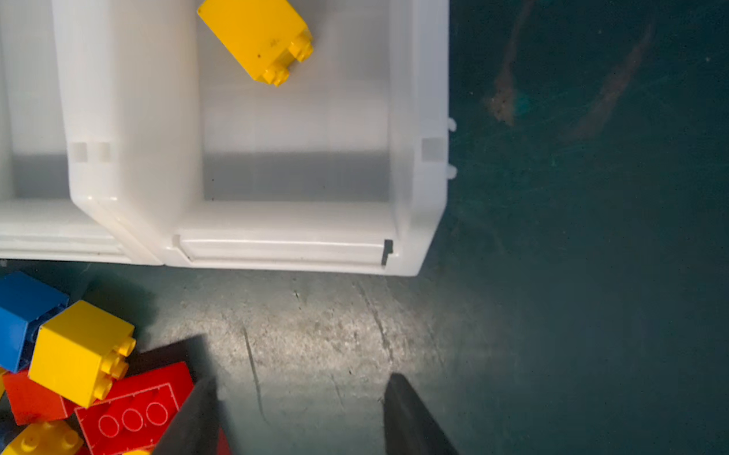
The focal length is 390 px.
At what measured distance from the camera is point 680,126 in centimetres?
20.3

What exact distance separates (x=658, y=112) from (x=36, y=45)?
31.8 cm

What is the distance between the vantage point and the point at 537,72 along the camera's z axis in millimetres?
196

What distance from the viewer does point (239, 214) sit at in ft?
0.607

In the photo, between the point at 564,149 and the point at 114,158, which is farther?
the point at 564,149

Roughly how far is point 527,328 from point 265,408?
0.149 meters

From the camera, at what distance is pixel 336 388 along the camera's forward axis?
231 mm

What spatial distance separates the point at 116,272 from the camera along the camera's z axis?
0.214 metres

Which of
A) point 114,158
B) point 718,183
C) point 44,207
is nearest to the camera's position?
point 114,158

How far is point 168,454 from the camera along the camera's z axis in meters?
0.069

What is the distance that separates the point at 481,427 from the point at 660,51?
19.2cm

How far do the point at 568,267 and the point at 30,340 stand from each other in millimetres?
292

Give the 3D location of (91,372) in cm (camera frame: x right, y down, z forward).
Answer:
(-14.7, 7.4, 19.4)

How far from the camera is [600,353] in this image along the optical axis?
0.747 ft

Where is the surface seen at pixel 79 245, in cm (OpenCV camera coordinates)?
(-13.8, 0.9, 16.8)

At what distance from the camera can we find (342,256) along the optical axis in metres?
0.172

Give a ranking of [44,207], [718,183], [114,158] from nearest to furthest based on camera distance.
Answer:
[114,158], [44,207], [718,183]

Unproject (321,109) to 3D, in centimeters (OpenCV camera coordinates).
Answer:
(-2.3, -5.7, 19.5)

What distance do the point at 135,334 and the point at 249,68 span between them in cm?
16.8

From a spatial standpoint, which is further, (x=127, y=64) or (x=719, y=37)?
(x=719, y=37)

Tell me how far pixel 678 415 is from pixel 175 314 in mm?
265

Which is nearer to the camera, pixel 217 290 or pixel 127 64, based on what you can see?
pixel 127 64

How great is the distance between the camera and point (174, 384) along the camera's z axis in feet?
0.691
